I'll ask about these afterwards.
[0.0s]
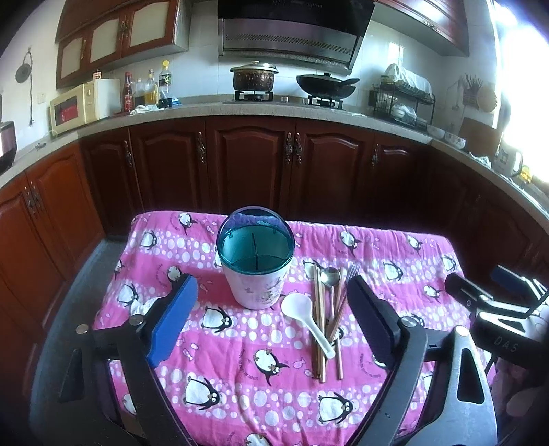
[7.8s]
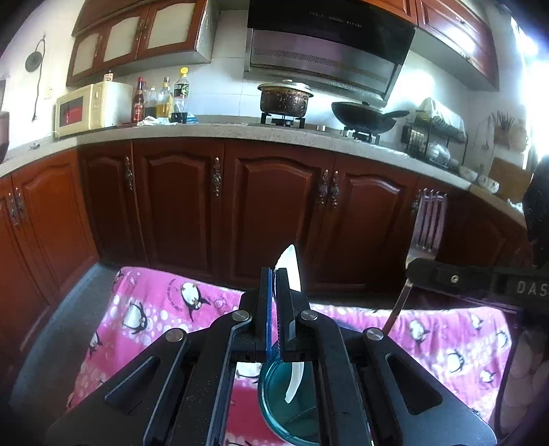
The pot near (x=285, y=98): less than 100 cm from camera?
yes
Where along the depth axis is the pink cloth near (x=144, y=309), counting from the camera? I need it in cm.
26.8 cm
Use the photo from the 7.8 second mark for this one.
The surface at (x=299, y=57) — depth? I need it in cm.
89.8 cm
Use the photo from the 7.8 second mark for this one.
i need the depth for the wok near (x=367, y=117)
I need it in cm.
78.2 cm
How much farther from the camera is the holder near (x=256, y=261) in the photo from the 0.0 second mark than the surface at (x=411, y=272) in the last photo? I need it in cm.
22.2 cm
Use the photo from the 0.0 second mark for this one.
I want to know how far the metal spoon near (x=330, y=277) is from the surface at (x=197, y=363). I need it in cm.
30.0 cm
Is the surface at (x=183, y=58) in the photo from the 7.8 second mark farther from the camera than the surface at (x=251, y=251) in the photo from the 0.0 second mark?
yes
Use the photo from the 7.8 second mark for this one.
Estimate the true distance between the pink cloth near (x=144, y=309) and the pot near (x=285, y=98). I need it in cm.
86.5 cm
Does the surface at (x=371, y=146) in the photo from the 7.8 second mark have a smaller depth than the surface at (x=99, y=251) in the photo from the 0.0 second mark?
yes
